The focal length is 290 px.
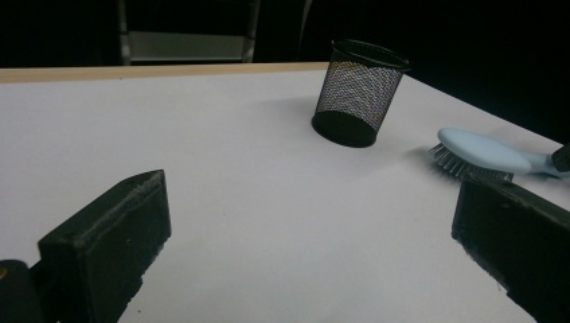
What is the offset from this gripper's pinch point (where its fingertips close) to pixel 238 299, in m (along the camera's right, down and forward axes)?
(-0.036, 0.071, 0.052)

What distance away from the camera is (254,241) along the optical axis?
201mm

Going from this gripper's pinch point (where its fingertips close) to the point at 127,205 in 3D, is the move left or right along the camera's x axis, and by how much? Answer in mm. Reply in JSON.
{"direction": "left", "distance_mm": 46}

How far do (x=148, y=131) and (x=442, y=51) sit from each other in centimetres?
140.4

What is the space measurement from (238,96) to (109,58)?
139.2 cm

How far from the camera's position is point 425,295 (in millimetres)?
196

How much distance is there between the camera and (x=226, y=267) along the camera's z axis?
0.592ft

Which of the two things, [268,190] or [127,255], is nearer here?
[127,255]

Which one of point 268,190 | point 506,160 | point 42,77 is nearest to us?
point 268,190

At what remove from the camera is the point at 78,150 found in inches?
9.33

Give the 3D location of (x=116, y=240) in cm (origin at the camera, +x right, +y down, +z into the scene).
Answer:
(-3.6, 1.7, 6.1)

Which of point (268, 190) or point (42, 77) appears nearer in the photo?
point (268, 190)

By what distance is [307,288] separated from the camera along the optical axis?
181 mm

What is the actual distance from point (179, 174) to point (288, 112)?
18.3 cm

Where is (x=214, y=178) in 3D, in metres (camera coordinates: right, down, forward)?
(-0.059, 0.014, 0.245)

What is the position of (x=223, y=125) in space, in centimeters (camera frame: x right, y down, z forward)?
(-6.6, -3.9, 31.6)

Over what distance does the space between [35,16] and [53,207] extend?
124.1cm

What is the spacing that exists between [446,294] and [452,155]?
0.626ft

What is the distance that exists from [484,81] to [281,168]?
129.6 cm

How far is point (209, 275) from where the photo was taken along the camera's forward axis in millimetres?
174

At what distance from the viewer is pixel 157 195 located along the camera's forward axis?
0.079 metres

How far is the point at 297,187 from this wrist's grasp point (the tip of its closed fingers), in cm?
14.6

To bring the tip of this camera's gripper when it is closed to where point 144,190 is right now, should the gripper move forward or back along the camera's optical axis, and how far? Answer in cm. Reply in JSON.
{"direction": "back", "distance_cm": 4.0}

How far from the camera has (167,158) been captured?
253mm

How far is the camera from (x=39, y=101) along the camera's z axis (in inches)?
11.06

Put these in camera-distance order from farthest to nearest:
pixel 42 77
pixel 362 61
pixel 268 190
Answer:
pixel 42 77, pixel 362 61, pixel 268 190

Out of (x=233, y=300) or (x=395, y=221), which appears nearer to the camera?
(x=233, y=300)
